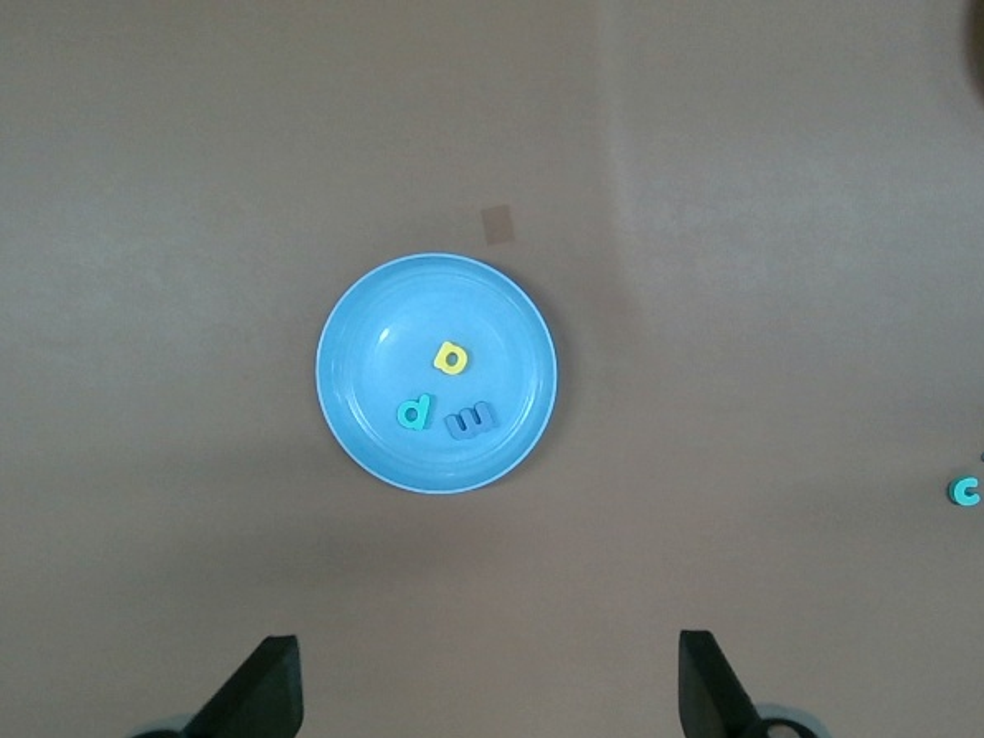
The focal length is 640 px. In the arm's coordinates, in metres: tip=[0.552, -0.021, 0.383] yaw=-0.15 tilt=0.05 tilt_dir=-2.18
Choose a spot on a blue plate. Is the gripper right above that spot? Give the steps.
Blue plate: pixel (435, 420)
Where the gripper would land: (530, 419)
Gap right in the image ≈ -0.083 m
Gap up in the image ≈ 0.000 m
Image right, in the arm's axes = (cos(yaw), sin(yaw)) = (cos(-0.15), sin(-0.15)) = (0.989, -0.149)
Image up, in the arm's axes = (-sin(yaw), cos(yaw)) = (0.149, 0.989)
Move = gap right · image right + gap up · image up = -0.083 · (0.989, -0.149) + 0.000 · (0.149, 0.989) = (-0.082, 0.012) m
New position = tip + move = (0.552, -0.021) + (-0.082, 0.012) = (0.470, -0.009) m
Length of the move = √((-0.082)² + 0.012²) = 0.083 m
Lined up (within 0.02 m)? 0.083 ≥ 0.02, so no
